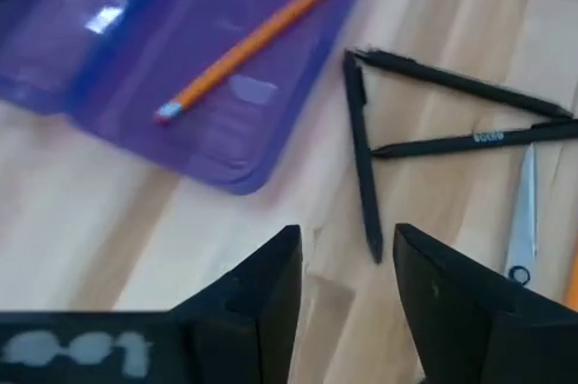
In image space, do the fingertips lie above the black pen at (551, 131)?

No

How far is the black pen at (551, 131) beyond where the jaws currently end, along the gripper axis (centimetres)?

13.4 cm

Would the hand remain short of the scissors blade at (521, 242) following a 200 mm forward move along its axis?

No

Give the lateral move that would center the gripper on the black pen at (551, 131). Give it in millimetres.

Right by 135 mm

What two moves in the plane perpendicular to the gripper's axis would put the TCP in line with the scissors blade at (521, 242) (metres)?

Right by 0.108 m, down by 0.055 m

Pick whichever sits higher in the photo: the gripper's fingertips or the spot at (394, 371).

The gripper's fingertips

